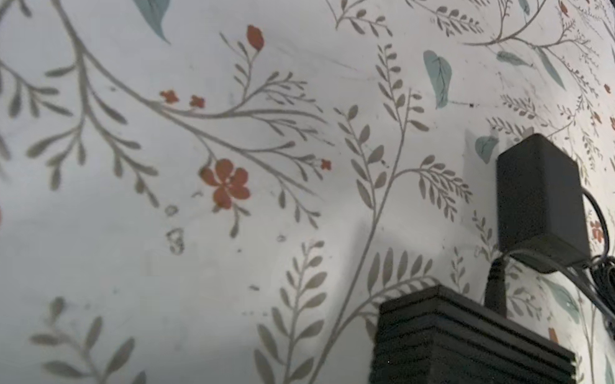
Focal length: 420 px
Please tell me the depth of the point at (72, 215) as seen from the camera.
11 cm

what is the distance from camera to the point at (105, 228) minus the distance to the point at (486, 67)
-11 cm

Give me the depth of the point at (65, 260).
10 cm

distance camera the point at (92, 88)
12 cm

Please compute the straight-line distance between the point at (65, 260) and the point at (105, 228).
1 cm

